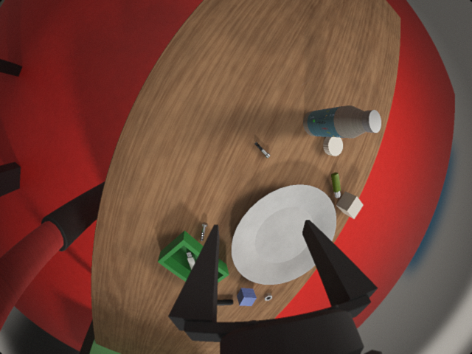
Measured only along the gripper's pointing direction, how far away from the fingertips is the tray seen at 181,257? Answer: 13.3 centimetres.
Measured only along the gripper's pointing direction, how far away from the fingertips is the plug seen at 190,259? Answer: 12.6 centimetres.
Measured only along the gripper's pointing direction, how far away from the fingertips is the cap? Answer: 20.9 centimetres.
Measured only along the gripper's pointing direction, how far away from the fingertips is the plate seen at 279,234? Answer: 16.9 centimetres.
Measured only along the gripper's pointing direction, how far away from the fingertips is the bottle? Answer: 12.1 centimetres.
